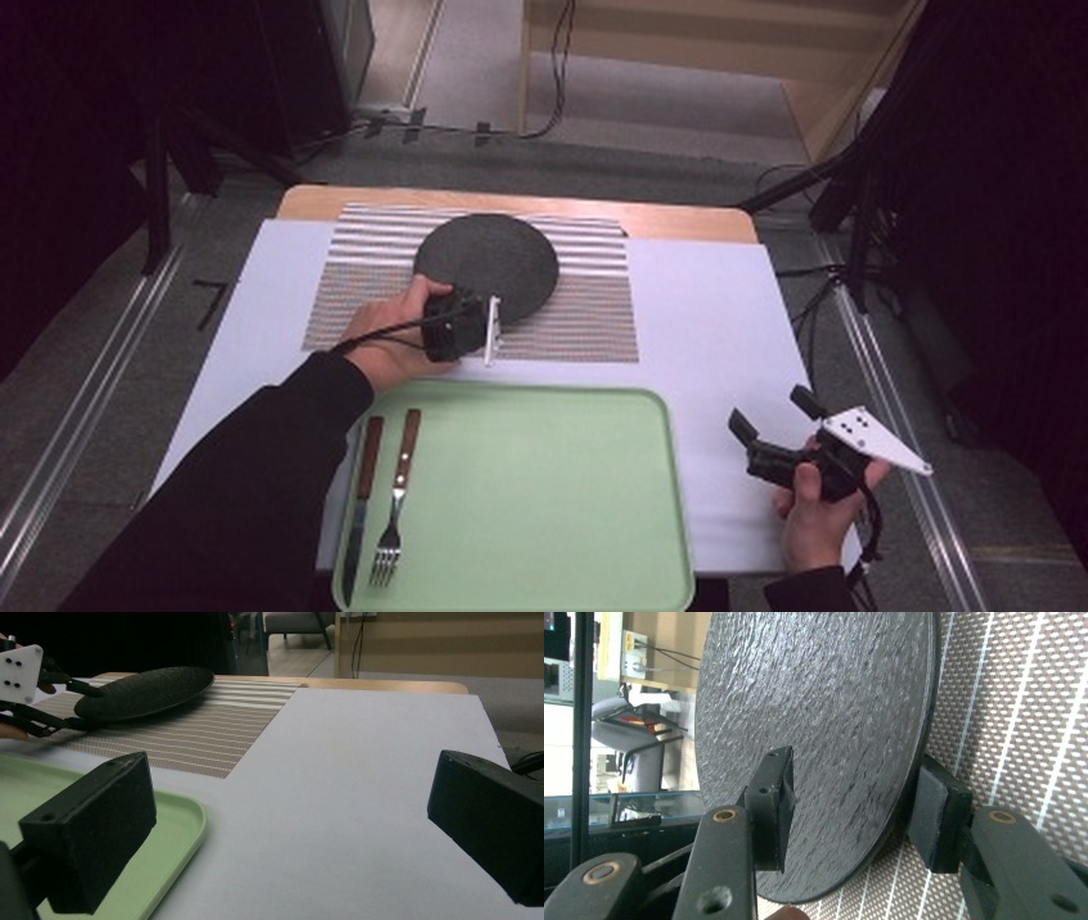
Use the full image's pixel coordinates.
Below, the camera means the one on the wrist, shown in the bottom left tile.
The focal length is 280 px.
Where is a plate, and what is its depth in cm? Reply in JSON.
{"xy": [144, 692], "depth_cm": 46.3}
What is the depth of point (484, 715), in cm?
30.8
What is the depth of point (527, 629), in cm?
116.1
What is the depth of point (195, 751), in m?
0.312
